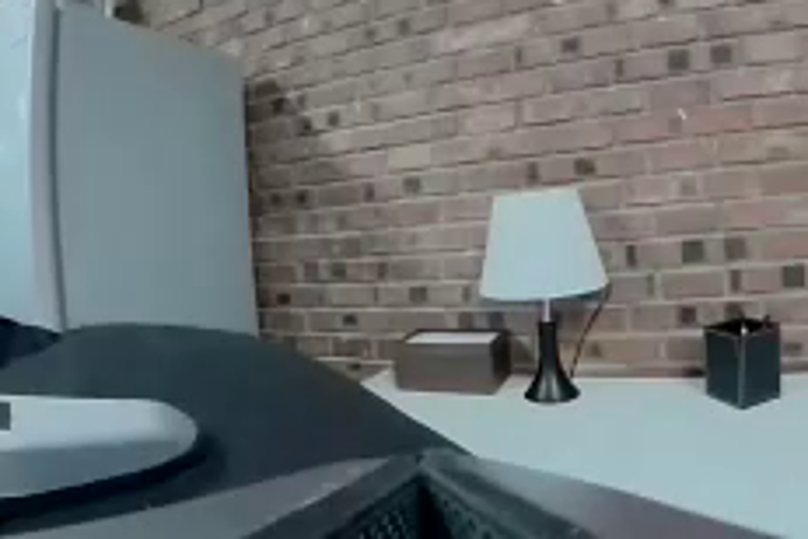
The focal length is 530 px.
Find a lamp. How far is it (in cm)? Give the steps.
Pixel: (543, 257)
Endpoints: (484, 295), (582, 295)
Size in pixels = 582 − 484 = 98 px
Real size ≈ 15.7 cm
Distance from the camera = focal length × real size ÷ size in pixels = 530 × 15.7 ÷ 98 = 84.9 cm
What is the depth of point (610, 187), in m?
0.973
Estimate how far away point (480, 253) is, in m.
1.079
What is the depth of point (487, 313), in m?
1.073
